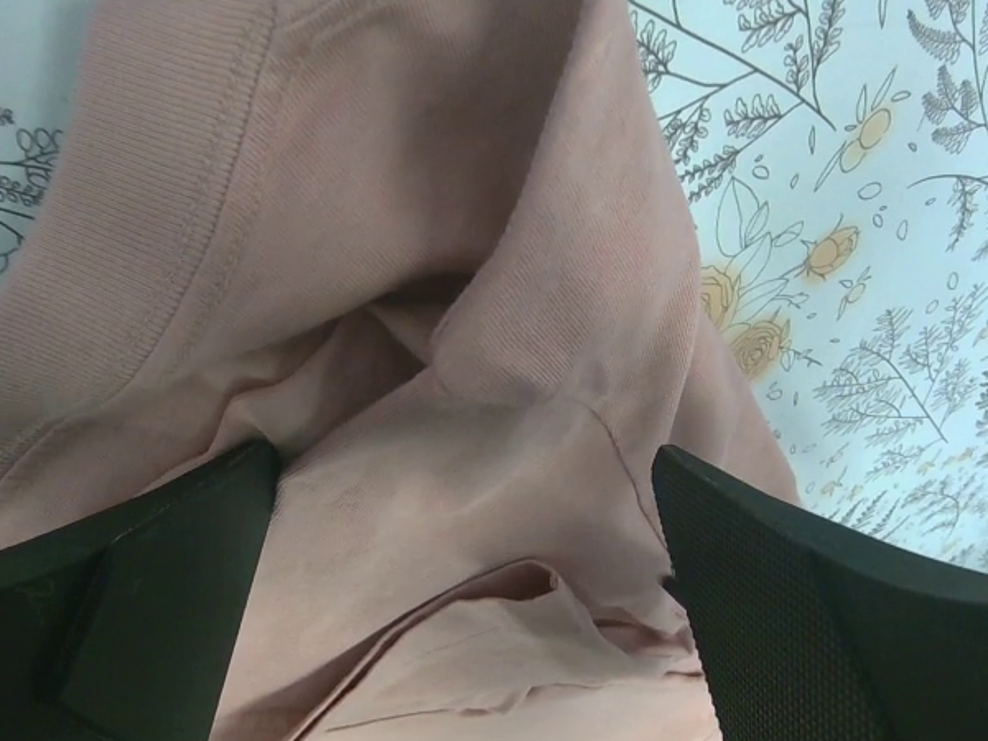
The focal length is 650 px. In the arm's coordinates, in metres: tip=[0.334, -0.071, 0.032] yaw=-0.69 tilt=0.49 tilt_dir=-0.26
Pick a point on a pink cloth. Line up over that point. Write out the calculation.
Pink cloth: at (366, 223)
Where the gripper would land: (435, 418)
Error right in the image ≈ -0.012 m
Error up in the image ≈ 0.054 m
Image right, in the arm's axes = (cos(yaw), sin(yaw)) = (cos(-0.69), sin(-0.69)) = (0.771, -0.637)
Image up, in the arm's axes = (-sin(yaw), cos(yaw)) = (0.637, 0.771)
Move = error right * image right + error up * image up = -0.012 * (0.771, -0.637) + 0.054 * (0.637, 0.771) = (0.025, 0.049) m
Goal = tip + move = (0.334, -0.071) + (0.025, 0.049) = (0.359, -0.022) m
Distance to move = sqrt(0.025^2 + 0.049^2) = 0.055 m
Lined up before moving (within 0.02 m)? 0.055 >= 0.02, so no
